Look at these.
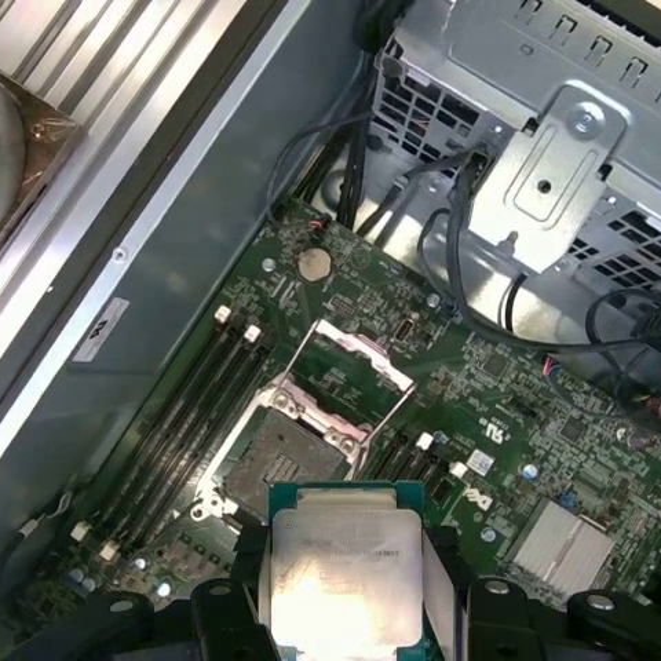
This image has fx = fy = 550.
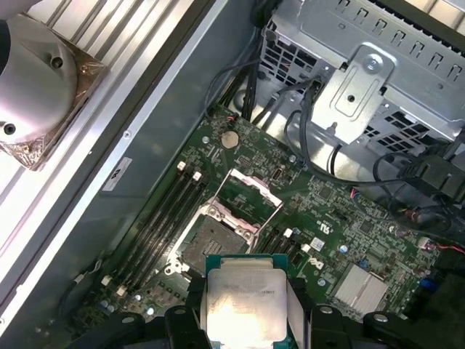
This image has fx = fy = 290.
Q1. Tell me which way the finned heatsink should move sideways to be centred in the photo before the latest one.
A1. left

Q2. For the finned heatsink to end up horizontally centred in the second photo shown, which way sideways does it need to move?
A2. left

